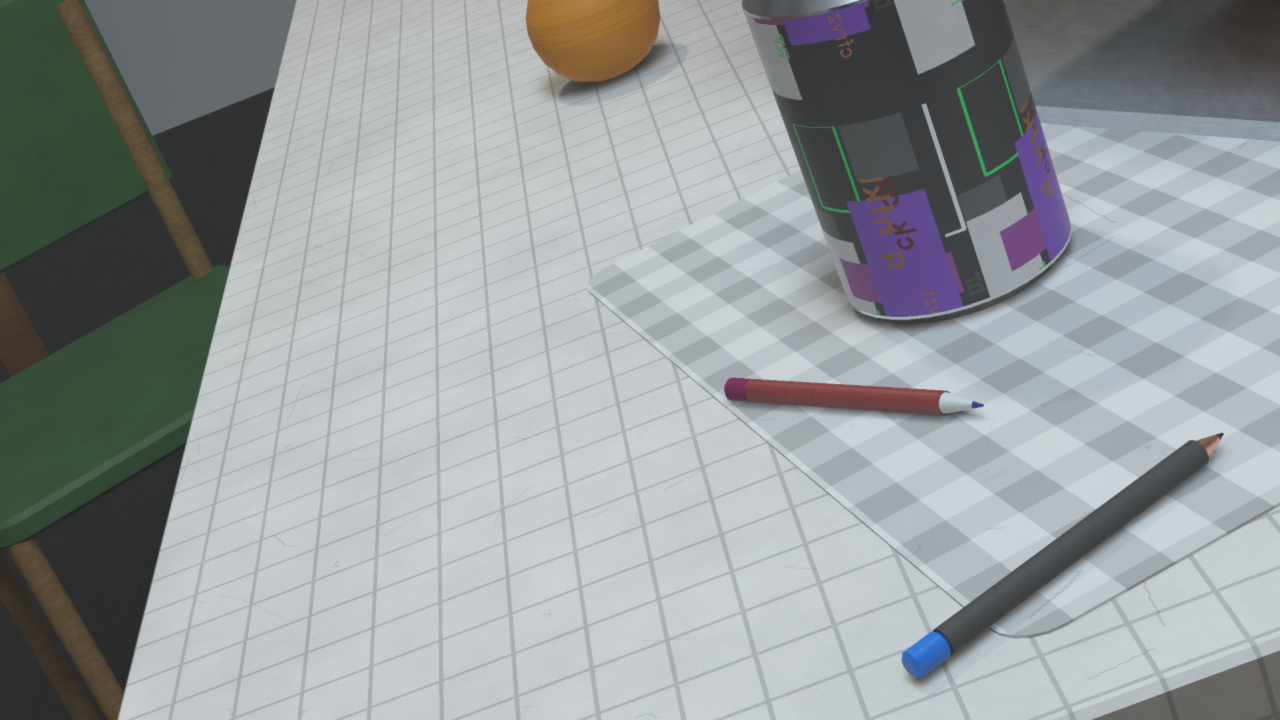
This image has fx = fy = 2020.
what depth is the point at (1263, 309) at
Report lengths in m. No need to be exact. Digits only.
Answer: 0.55
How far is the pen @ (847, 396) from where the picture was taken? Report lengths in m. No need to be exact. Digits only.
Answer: 0.59
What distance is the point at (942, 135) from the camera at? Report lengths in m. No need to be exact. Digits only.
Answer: 0.59
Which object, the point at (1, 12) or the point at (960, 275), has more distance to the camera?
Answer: point at (1, 12)
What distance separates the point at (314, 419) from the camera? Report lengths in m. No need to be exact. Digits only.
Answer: 0.73
